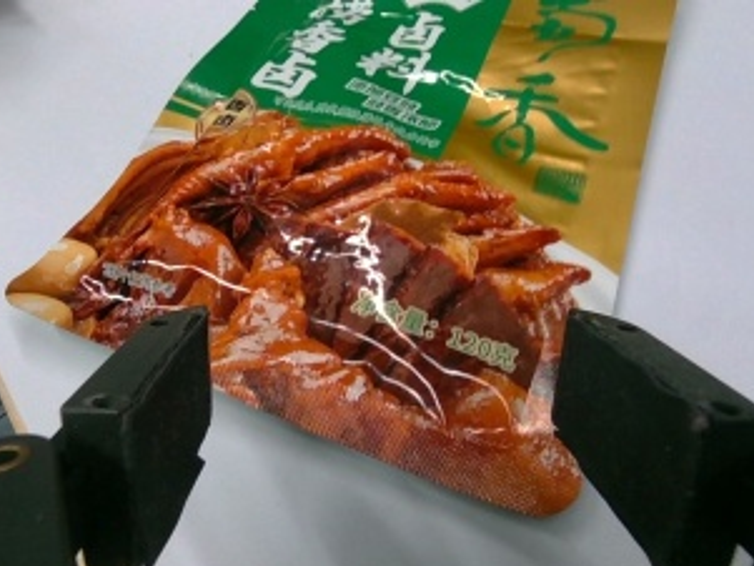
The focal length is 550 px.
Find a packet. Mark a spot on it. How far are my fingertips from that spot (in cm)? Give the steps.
Where the fingertips would meet: pixel (372, 331), depth ≈ 11.2 cm
Packet: pixel (371, 194), depth ≈ 16.3 cm
Ahead = object depth − fingertip depth = 16.3 − 11.2 = 5.1 cm
Right of the fingertips ≈ 0.4 cm
Down from the fingertips ≈ -3.8 cm
Straight-line distance = √(ahead² + right² + down²) = √(5.1² + 0.4² + (-3.8)²) = 6.4 cm
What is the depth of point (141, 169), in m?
0.19
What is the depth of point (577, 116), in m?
0.18
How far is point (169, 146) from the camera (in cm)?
19.0
